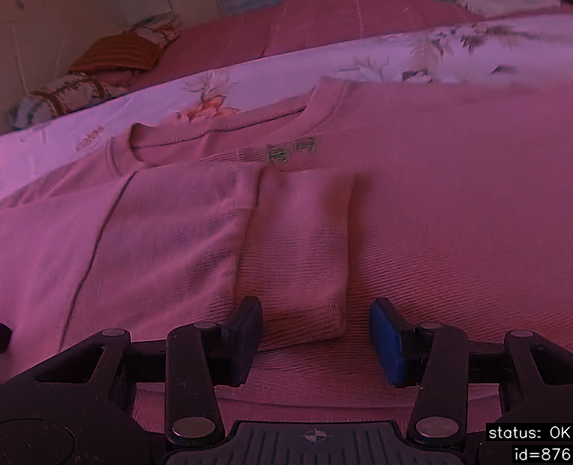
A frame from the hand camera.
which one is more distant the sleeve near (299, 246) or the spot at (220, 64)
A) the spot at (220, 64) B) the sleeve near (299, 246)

A

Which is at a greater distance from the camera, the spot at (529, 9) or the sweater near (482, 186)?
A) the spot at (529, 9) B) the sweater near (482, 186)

A

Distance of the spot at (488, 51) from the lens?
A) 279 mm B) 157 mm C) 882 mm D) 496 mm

A

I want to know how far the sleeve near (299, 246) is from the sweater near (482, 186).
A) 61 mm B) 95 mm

B

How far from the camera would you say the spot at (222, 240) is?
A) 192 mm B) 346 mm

A

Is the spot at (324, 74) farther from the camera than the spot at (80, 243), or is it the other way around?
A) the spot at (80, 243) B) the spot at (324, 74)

B

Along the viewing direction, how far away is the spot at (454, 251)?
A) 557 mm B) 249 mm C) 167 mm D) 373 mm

C

